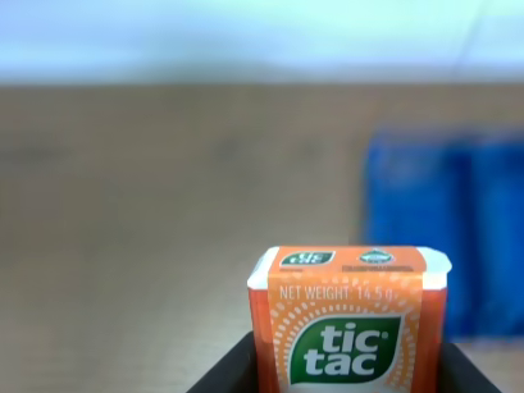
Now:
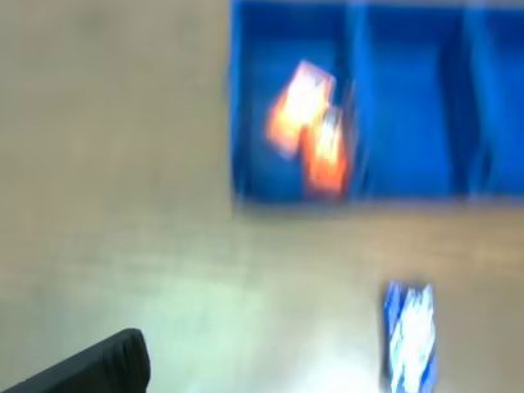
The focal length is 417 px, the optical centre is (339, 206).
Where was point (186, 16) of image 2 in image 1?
[313, 148]
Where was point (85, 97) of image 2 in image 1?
[228, 231]
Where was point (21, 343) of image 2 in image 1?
out of view
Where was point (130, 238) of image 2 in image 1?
hidden
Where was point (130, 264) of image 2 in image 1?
out of view
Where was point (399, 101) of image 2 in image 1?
[518, 227]
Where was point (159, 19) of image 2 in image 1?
[289, 153]
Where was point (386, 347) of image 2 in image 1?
out of view
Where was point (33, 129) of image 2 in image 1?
[187, 263]
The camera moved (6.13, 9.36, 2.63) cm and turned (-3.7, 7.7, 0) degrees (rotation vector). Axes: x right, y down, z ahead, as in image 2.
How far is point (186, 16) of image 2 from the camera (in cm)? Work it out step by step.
In image 1: (313, 148)
Lens distortion: small
With the camera's turn undone = (313, 148) rotated by (3.7, -7.7, 0) degrees = (255, 119)
Disparity in y = 119 - 16 = 103 px
Pixels from centre = 119 - 206 = -87 px
Depth = (focal length * move down - pixels from centre * move ahead) / disparity = (417 * 9.36 - (-87) * 2.63) / 103 = (3903.12 - (-228.81)) / 103 = 4131.93 / 103 = 40.1 cm
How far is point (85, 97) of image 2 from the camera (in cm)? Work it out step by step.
In image 1: (228, 231)
Lens distortion: small
With the camera's turn undone = (228, 231) rotated by (3.7, -7.7, 0) degrees = (166, 205)
Disparity in y = 205 - 97 = 108 px
Pixels from centre = 205 - 206 = -1 px
Depth = (focal length * move down - pixels from centre * move ahead) / disparity = (417 * 9.36 - (-1) * 2.63) / 108 = (3903.12 - (-2.63)) / 108 = 3905.75 / 108 = 36.2 cm
